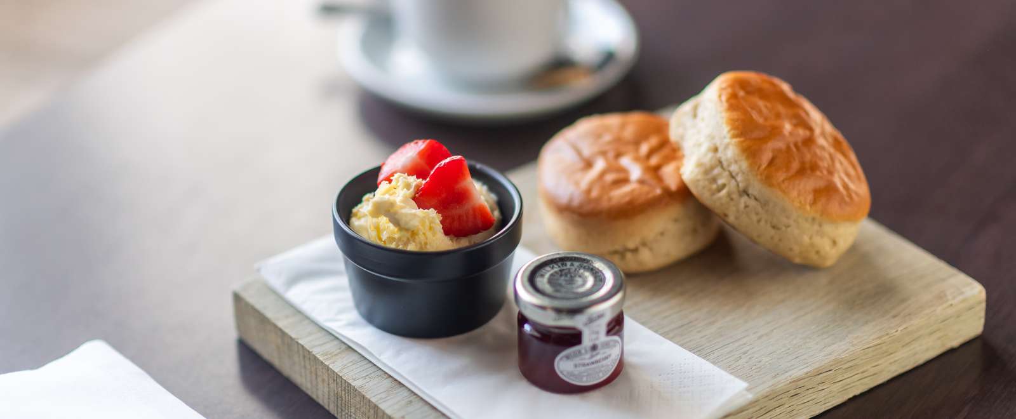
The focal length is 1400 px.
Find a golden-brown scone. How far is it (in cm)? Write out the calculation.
Position in the image: (772, 167)
Opposite edges: (697, 96), (851, 242)
Size in the image = √((851 − 697)² + (242 − 96)²) = 212 px
Physical size ≈ 9.4 cm
Distance from the camera = focal length × physical size ÷ size in the image = 1400 × 9.4 ÷ 212 = 62.1 cm
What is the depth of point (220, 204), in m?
0.736
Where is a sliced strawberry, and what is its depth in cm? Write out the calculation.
Position in the image: (455, 199)
Opposite edges: (434, 168), (477, 232)
Size in the image = √((477 − 434)² + (232 − 168)²) = 77 px
Physical size ≈ 3.1 cm
Distance from the camera = focal length × physical size ÷ size in the image = 1400 × 3.1 ÷ 77 = 56.4 cm
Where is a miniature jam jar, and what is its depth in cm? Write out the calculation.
Position in the image: (570, 322)
Opposite edges: (568, 252), (572, 392)
Size in the image = √((572 − 568)² + (392 − 252)²) = 140 px
Physical size ≈ 5.4 cm
Distance from the camera = focal length × physical size ÷ size in the image = 1400 × 5.4 ÷ 140 = 54.0 cm
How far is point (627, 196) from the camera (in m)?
0.621
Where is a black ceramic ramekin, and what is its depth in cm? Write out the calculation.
Position in the image: (429, 273)
Opposite edges: (348, 273), (510, 263)
Size in the image = √((510 − 348)² + (273 − 263)²) = 162 px
Physical size ≈ 6.7 cm
Distance from the camera = focal length × physical size ÷ size in the image = 1400 × 6.7 ÷ 162 = 57.9 cm
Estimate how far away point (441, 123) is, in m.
0.818
